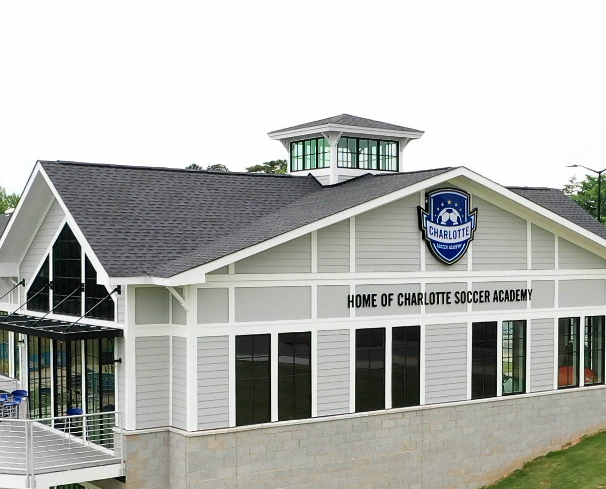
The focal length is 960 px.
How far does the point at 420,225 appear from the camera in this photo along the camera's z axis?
21.2 meters

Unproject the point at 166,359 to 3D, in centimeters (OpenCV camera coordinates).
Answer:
(-266, 224, 1848)

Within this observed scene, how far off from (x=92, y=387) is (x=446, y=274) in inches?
323

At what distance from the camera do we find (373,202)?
1986 centimetres

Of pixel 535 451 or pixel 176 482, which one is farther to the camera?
pixel 535 451

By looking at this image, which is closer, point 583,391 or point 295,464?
point 295,464

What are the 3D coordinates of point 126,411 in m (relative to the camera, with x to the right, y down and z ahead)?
(-3.37, 3.18, 18.04)

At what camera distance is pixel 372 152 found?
2717cm

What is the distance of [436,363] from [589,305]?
516 cm

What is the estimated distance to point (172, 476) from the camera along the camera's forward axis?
1833cm

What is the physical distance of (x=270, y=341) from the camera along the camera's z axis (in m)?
19.0

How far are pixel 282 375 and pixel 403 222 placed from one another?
14.7 feet

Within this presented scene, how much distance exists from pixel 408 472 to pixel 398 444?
0.74 metres

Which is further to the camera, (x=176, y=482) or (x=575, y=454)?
(x=575, y=454)

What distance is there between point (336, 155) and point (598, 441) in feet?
32.6

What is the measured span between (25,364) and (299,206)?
7671 millimetres

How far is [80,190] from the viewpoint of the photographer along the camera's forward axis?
20233 mm

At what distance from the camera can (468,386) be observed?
72.5ft

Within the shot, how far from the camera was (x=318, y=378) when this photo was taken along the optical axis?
1959cm

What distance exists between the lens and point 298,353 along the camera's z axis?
1938 cm

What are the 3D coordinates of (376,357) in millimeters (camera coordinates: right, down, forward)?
(1582, 2418, 20571)
